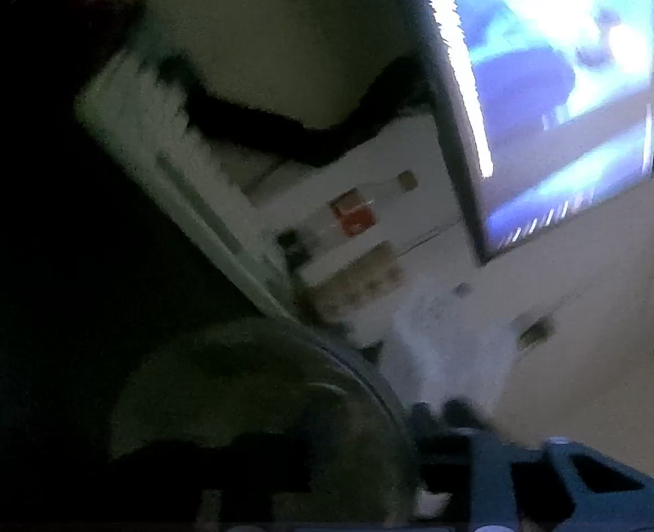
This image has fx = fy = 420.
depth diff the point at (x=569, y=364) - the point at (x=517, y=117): 95.0 centimeters
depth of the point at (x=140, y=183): 26.8 centimeters
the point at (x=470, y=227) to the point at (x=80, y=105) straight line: 44.4 centimeters
